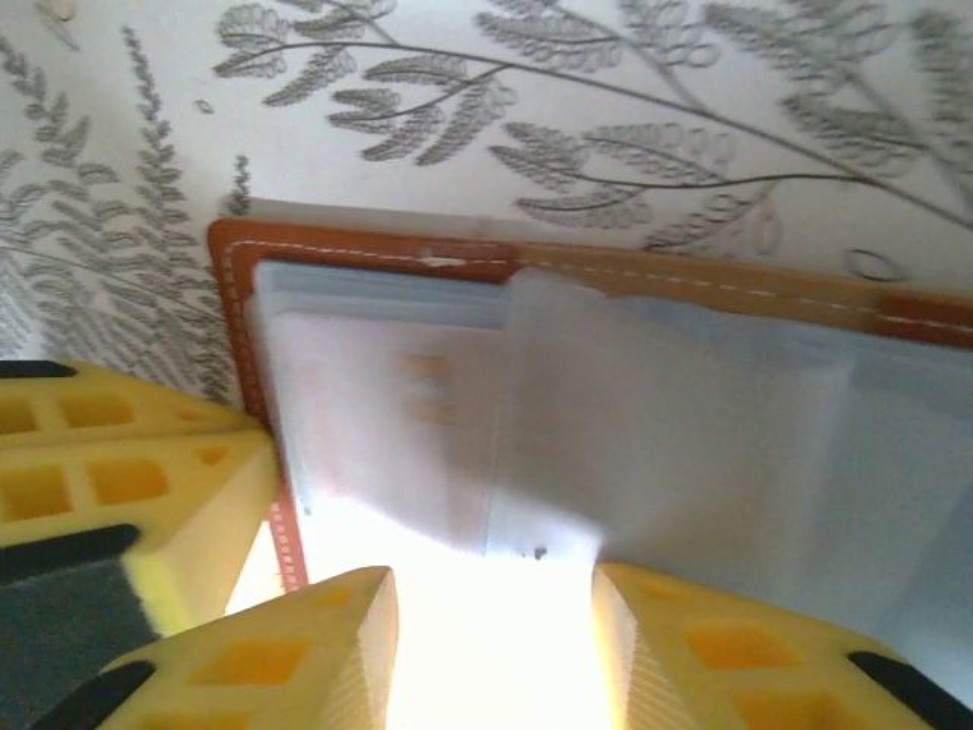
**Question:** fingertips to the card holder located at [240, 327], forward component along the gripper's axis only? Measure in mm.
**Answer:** 37 millimeters

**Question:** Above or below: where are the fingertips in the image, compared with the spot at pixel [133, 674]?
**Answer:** Above

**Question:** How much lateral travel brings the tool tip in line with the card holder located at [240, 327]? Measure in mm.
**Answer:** Left by 49 millimeters

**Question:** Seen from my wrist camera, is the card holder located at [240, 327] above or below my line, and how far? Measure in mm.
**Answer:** Up by 30 millimeters

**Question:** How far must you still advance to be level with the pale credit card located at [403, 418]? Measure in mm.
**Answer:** 17 millimeters

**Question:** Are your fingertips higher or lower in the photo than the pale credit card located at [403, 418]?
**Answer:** Lower

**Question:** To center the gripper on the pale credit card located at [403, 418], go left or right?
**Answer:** Left

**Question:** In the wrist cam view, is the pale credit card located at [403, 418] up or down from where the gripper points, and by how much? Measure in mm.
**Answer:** Up by 21 millimeters

